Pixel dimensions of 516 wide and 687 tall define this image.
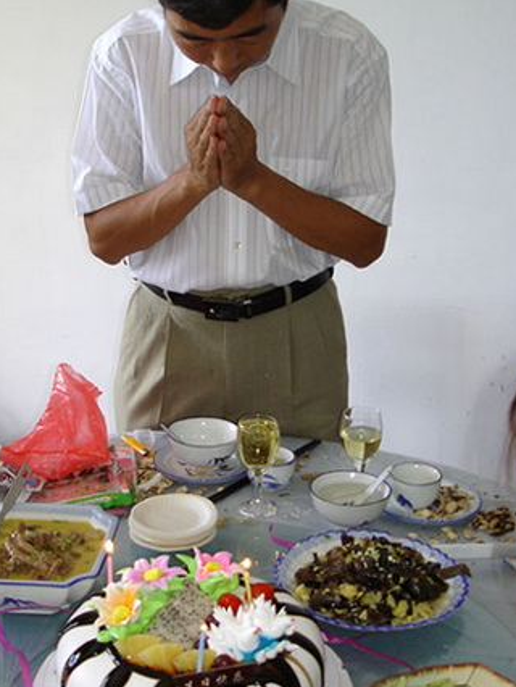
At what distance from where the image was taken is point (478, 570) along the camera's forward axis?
154 centimetres

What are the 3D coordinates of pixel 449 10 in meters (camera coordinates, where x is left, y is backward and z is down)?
(-0.60, -2.77, -1.04)

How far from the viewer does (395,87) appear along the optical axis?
291 centimetres

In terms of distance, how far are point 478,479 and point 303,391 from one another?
571 mm

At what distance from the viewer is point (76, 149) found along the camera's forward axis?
2130mm

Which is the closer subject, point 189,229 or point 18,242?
point 189,229

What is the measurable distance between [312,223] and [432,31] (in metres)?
1.14

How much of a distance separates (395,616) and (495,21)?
2035mm

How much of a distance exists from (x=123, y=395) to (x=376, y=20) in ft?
4.94

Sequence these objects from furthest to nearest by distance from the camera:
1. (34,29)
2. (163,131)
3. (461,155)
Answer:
(34,29) → (461,155) → (163,131)

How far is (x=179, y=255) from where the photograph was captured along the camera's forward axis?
216 cm

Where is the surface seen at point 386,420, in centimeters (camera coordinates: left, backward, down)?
(-48, -326, 29)

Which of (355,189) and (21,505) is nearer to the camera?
(21,505)

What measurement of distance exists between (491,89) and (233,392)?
4.39 ft

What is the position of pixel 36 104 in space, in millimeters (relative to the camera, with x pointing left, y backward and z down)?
(918, -3570, -989)

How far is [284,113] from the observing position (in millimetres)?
2157

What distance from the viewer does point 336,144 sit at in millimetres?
2175

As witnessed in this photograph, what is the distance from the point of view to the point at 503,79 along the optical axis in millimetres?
2749

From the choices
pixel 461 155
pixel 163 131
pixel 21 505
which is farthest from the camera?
pixel 461 155

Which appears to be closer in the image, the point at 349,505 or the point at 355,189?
the point at 349,505

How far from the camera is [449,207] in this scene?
2941mm

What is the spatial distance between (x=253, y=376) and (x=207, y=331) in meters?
0.17

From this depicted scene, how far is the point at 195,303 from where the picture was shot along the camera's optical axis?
7.23ft
